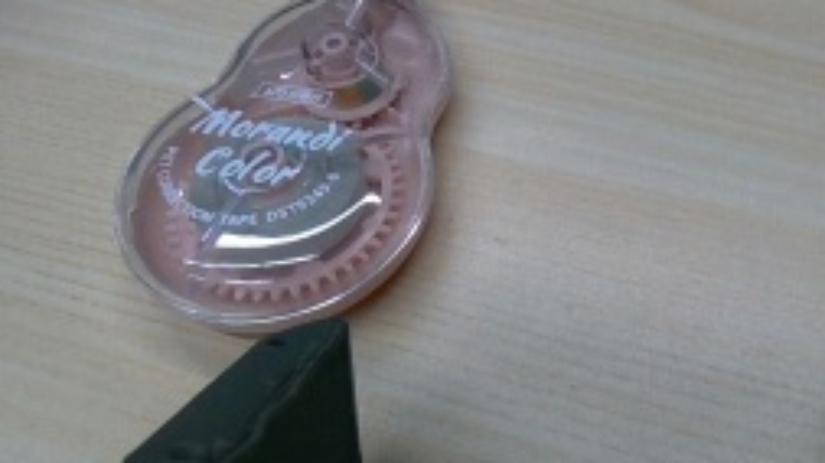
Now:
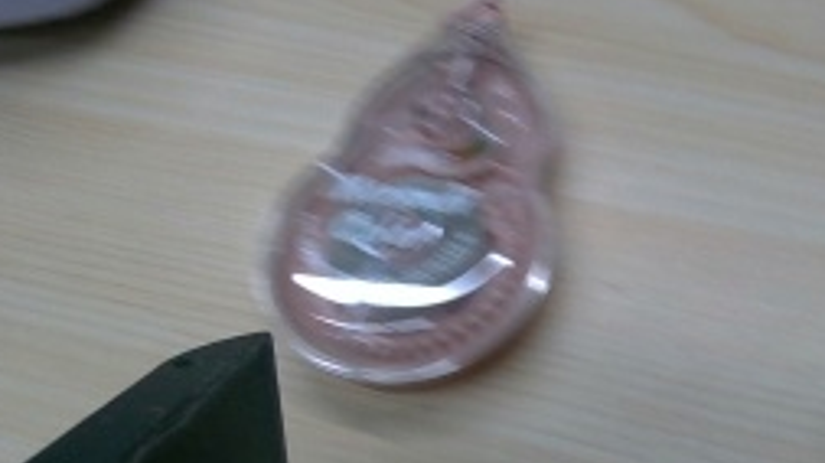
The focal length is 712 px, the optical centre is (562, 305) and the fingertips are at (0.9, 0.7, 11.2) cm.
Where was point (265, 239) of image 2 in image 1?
[131, 176]
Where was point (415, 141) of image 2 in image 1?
[302, 81]
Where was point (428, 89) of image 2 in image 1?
[322, 29]
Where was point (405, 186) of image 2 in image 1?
[284, 125]
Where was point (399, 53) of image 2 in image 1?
out of view
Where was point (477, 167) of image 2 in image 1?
[364, 111]
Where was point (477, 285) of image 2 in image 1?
[348, 230]
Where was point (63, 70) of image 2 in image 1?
out of view
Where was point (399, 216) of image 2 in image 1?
[272, 156]
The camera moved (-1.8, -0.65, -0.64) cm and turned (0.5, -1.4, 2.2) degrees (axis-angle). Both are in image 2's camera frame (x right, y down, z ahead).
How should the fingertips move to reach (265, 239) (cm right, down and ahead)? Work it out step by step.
Same point in image 1: (131, 176)
Lens distortion: small
With the camera's turn undone = (131, 176) rotated by (-0.5, 1.4, -2.2) degrees = (151, 200)
Disparity in x = 151 - 265 = -114 px
Pixels from centre = 151 - 562 = -411 px
Depth = (focal length · move right - pixels from centre · move ahead) / disparity = (712 · (-1.8) - (-411) · (-0.64)) / (-114) = (-1281.6 - 263.04) / (-114) = -1544.64 / (-114) = 13.5 cm
Right of the camera = (x - centre x) · depth / focal length = (265 - 562) · 13.5 / 712 = -5.6 cm
Down from the camera = (y - centre y) · depth / focal length = (239 - 305) · 13.5 / 712 = -1.3 cm
Offset = (right, down, depth) - fingertips = (-5.6, -1.3, 13.5) - (0.9, 0.7, 11.2) = (-6.5, -2.0, 2.3) cm
Would closing now pinch that exact spot? no
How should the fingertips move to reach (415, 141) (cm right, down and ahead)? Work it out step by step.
Same point in image 1: (302, 81)
Lens distortion: small
With the camera's turn undone = (302, 81) rotated by (-0.5, 1.4, -2.2) degrees = (314, 99)
Disparity in x = 314 - 415 = -101 px
Pixels from centre = 314 - 562 = -248 px
Depth = (focal length · move right - pixels from centre · move ahead) / disparity = (712 · (-1.8) - (-248) · (-0.64)) / (-101) = (-1281.6 - 158.72) / (-101) = -1440.32 / (-101) = 14.3 cm
Right of the camera = (x - centre x) · depth / focal length = (415 - 562) · 14.3 / 712 = -3.0 cm
Down from the camera = (y - centre y) · depth / focal length = (141 - 305) · 14.3 / 712 = -3.3 cm
Offset = (right, down, depth) - fingertips = (-3.0, -3.3, 14.3) - (0.9, 0.7, 11.2) = (-3.9, -4.0, 3.1) cm
Would closing now pinch that exact spot? no
